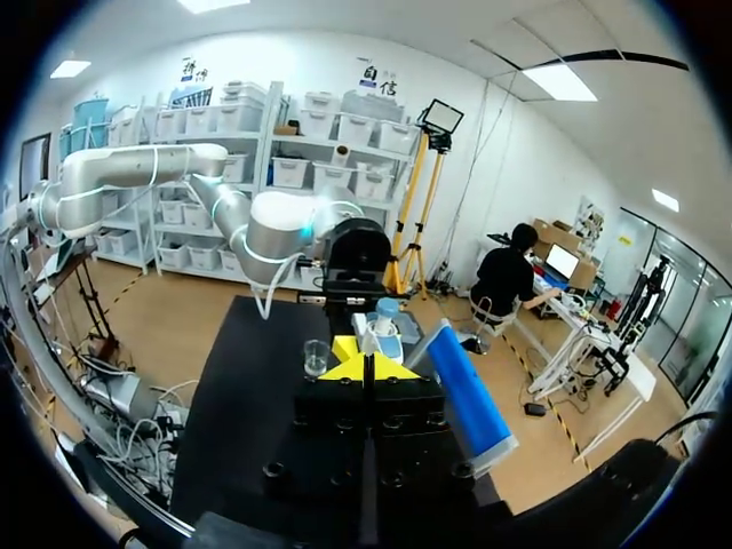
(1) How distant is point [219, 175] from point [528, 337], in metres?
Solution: About 2.597 m.
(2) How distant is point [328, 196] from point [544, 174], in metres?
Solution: About 3.444 m.
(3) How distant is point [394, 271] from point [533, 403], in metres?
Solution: About 1.662 m.
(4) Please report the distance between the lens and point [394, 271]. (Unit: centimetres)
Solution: Roughly 201.7 cm from the viewpoint.
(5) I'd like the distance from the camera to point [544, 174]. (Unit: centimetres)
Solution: Estimated at 251.2 cm.
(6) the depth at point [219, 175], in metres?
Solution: 0.538 m.
